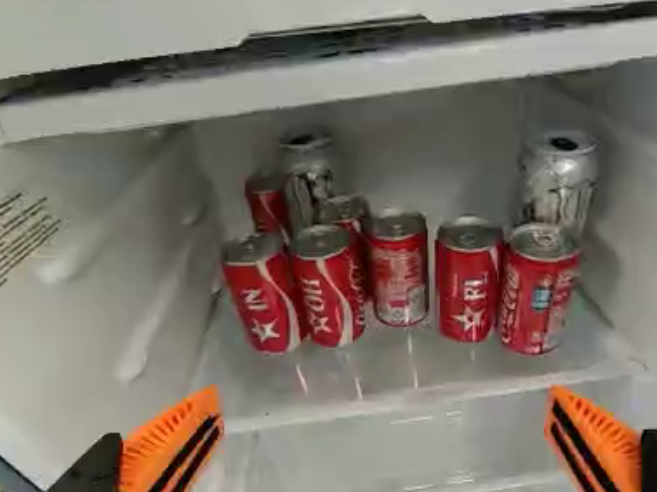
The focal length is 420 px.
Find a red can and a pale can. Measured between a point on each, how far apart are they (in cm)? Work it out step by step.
Red can: pixel (543, 252), depth: about 31.4 cm
Pale can: pixel (252, 261), depth: about 33.4 cm
Difference in the image plane: about 22.6 cm
Depth difference = 33.4 - 31.4 = 2.0 cm
Distance = sqrt(difference in the image plane^2 + depth difference^2) = sqrt(22.6^2 + 2.0^2) = 22.7 cm
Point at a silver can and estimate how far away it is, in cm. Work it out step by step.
Location: (558, 160)
Edge pixels: (545, 222), (566, 131)
Apparent size = sqrt((566 - 545)^2 + (222 - 131)^2) = 93 px
True size: about 7.8 cm
Depth = focal length * true size / apparent size = 420 * 7.8 / 93 = 35.2 cm
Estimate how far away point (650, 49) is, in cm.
20.2
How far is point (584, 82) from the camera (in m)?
0.361
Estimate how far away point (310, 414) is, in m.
0.335
